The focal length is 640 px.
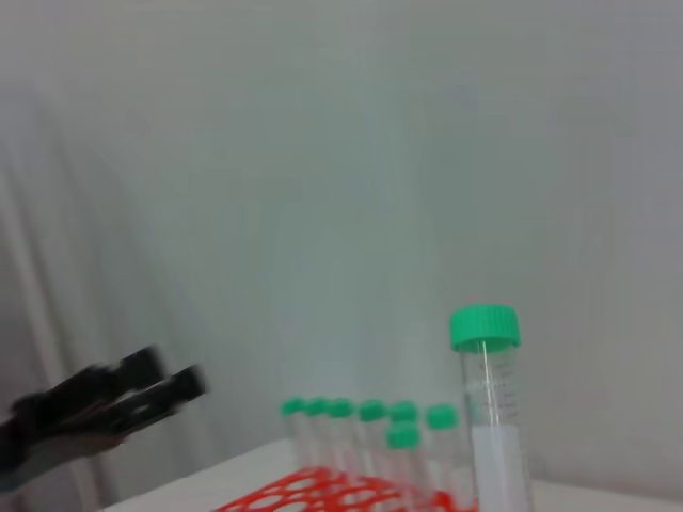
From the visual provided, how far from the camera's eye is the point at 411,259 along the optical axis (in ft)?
2.141

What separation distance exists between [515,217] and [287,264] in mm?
321

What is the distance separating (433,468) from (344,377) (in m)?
0.338

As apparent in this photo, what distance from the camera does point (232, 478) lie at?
2.556 ft

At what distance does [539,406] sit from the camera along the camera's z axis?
58.8 centimetres

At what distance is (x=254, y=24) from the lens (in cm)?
72.4

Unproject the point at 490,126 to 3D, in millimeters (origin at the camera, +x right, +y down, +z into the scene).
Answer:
(122, -113, 556)

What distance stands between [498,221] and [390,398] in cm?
25.3

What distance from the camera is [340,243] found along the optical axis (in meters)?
0.719

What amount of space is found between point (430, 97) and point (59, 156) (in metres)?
0.829

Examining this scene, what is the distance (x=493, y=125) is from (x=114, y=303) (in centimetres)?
82.9

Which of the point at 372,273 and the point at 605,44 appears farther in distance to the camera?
the point at 372,273

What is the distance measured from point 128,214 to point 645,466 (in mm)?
818

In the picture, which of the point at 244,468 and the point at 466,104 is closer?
the point at 466,104

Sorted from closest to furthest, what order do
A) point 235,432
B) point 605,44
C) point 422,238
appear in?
point 605,44 → point 422,238 → point 235,432

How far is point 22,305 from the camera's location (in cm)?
139.6

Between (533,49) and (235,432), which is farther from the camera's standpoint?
(235,432)

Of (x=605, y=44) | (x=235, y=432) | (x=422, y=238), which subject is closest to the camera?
(x=605, y=44)

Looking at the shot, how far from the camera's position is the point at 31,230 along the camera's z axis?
1.348 m

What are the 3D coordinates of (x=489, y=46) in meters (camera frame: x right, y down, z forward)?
(0.116, -0.175, 0.539)

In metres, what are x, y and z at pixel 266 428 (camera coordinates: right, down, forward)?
(-0.115, 0.239, 0.908)

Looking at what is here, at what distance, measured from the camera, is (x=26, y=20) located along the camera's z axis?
3.734 feet

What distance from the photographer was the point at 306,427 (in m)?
0.556
